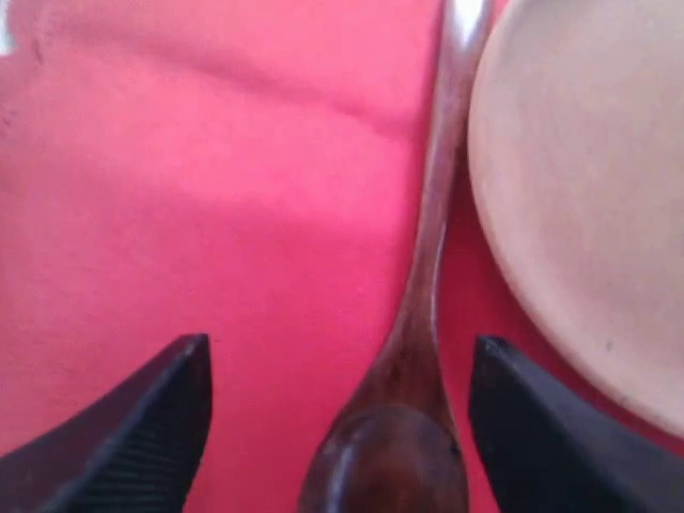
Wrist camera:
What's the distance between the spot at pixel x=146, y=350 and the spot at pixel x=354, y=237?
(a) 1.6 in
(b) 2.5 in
b
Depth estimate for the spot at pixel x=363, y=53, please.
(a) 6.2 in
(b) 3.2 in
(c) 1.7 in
a
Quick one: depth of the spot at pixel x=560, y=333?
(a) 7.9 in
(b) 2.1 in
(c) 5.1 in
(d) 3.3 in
c
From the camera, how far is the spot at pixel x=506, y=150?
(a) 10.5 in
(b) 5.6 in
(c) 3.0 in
b
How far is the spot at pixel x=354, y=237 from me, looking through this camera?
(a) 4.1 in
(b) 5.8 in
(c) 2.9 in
b
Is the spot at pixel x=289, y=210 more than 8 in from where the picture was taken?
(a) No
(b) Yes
a
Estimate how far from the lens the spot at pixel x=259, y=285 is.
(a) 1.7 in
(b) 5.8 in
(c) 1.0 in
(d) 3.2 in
b
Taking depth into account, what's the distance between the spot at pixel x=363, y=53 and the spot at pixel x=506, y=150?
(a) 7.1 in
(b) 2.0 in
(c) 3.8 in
b
